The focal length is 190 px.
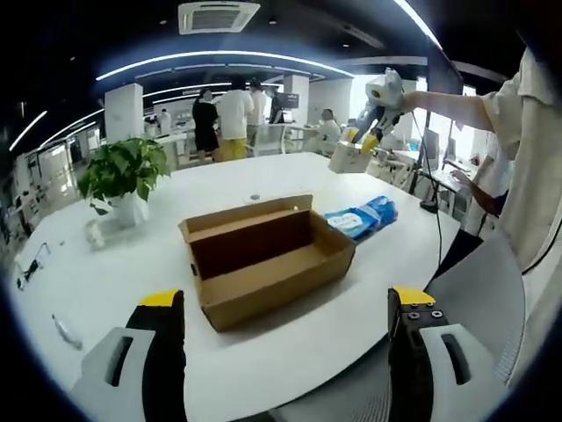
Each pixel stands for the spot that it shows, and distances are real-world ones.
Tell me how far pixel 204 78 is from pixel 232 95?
4438 mm

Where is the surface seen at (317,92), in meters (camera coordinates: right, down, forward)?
(1.111, -4.368, 5.897)

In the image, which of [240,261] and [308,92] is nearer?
[240,261]

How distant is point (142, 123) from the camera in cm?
384.4

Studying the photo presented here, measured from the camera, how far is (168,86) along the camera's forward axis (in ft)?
13.883

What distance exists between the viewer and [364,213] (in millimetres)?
545

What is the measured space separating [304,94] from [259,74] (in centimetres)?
178.2

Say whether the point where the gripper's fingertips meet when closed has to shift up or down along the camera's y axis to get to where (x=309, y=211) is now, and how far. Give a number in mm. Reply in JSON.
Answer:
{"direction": "up", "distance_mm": 46}

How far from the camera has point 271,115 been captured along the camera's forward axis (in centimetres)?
287.2

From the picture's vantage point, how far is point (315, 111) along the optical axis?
244.43 inches

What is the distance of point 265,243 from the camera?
41.2 cm

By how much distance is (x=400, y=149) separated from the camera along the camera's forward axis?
11.295ft

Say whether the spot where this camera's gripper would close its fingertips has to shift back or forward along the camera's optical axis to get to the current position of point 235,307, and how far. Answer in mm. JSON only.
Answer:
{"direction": "forward", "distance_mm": 114}

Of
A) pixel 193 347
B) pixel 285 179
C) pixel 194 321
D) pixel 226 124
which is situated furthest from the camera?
pixel 226 124

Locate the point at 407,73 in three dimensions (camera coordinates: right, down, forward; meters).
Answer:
(3.122, -3.536, 3.051)

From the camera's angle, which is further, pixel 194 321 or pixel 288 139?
pixel 288 139

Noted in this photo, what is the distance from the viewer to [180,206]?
2.038 feet

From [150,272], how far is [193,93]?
23.403 ft

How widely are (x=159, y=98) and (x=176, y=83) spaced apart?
91.2 cm

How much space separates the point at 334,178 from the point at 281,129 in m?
1.836

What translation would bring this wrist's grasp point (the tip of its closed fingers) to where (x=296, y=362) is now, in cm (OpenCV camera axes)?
(1.6, 18.5, 8.9)

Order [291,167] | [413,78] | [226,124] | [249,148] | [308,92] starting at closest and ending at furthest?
1. [291,167]
2. [226,124]
3. [249,148]
4. [413,78]
5. [308,92]

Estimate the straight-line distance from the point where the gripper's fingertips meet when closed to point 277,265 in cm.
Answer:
28.7

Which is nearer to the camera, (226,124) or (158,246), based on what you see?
(158,246)

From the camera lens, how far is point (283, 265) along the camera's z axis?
1.321 feet

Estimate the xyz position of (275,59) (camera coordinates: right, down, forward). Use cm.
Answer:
(-34.8, -419.6, 392.6)

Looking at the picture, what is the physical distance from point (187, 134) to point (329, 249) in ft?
10.314
